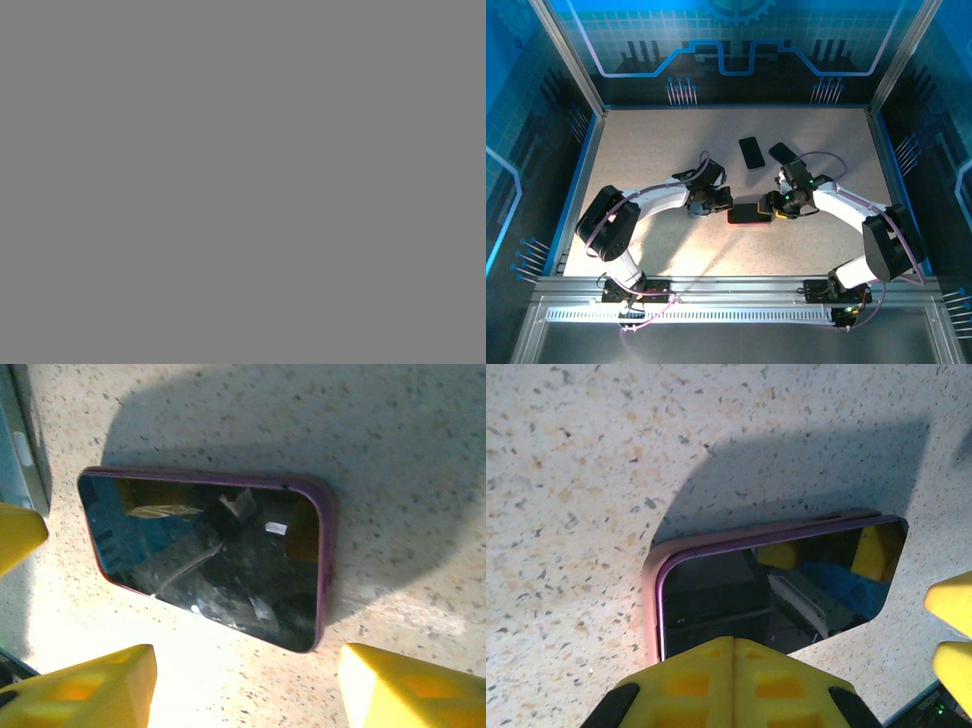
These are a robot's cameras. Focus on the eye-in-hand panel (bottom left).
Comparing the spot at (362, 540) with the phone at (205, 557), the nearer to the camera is the spot at (362, 540).
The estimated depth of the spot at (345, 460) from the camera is one hundred eight millimetres.
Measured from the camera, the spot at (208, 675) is one hundred eighty-seven millimetres away.
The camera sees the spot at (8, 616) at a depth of three hundred forty-three millimetres.
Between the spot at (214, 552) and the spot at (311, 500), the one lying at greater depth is the spot at (214, 552).
